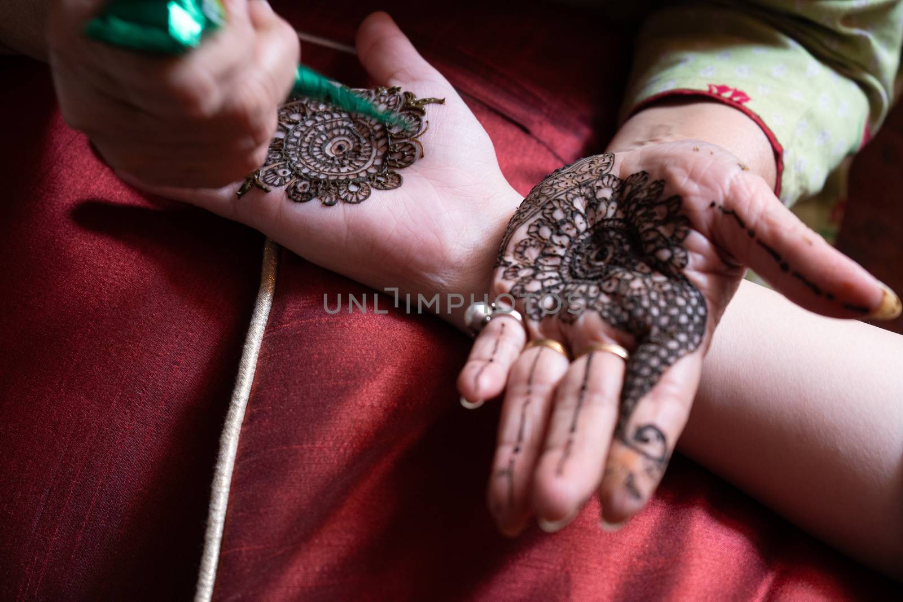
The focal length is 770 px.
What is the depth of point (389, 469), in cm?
28.6
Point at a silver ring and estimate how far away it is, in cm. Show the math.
Location: (487, 314)
Opposite edges: (464, 319), (518, 311)
Span in the image = √((518 - 464)² + (319 - 311)²) = 55 px
Physical span ≈ 2.0 cm
Depth = focal length × physical span / span in the image = 770 × 2.0 / 55 = 28.0 cm
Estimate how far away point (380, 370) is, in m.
0.31
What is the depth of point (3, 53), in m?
0.39
